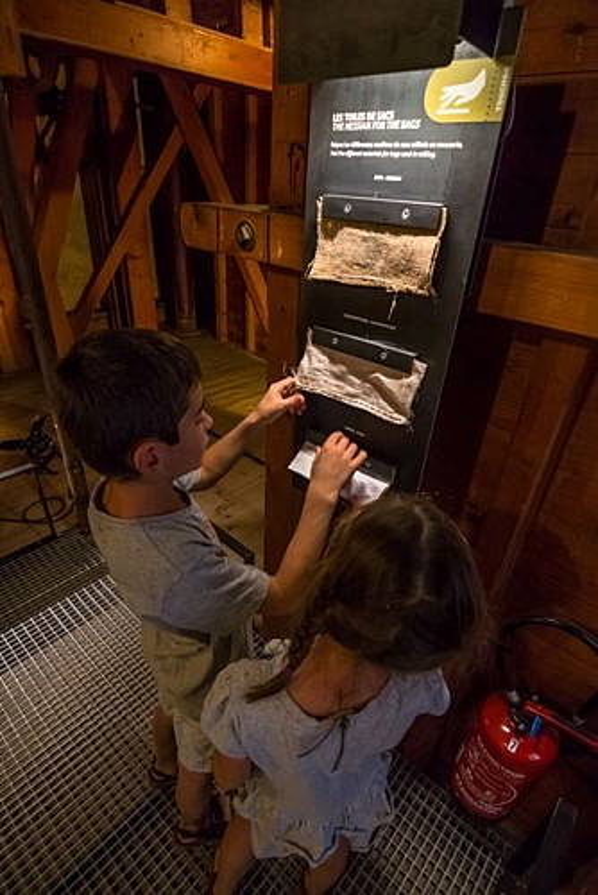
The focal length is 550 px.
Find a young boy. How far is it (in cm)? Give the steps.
Pixel: (172, 530)
Opposite edges: (151, 330), (212, 835)
Span in the image = √((212 − 151)² + (835 − 330)²) = 509 px
Real span ≈ 90.8 cm
Distance = focal length × real span ÷ span in the image = 550 × 90.8 ÷ 509 = 98.1 cm
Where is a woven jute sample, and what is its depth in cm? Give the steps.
Pixel: (376, 255)
Opposite edges: (316, 249), (435, 260)
Span in the image = √((435 − 316)² + (260 − 249)²) = 120 px
Real span ≈ 21.7 cm
Distance = focal length × real span ÷ span in the image = 550 × 21.7 ÷ 120 = 99.5 cm
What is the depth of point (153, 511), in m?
0.992
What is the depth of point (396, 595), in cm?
76.5
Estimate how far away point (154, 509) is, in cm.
99.4
